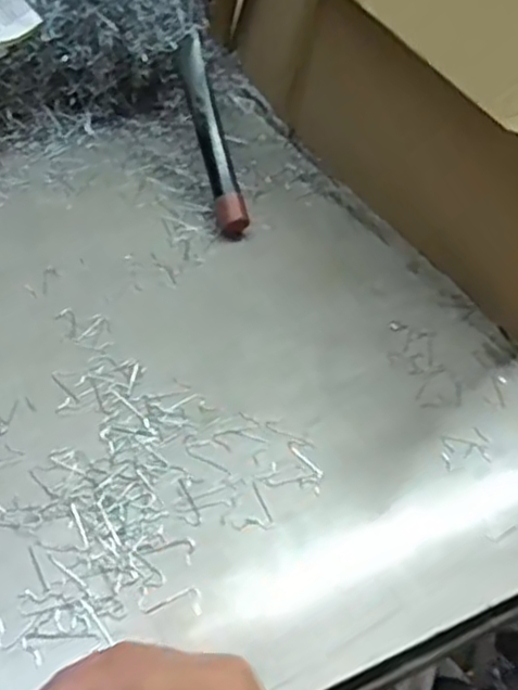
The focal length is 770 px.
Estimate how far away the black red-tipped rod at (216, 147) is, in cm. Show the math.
Opposite edges: (186, 33), (237, 239)
Actual span ≈ 19.6 cm
Apparent span = √((237 − 186)² + (239 − 33)²) = 212 px
Depth = focal length × actual span ÷ apparent span = 770 × 19.6 ÷ 212 = 71.2 cm
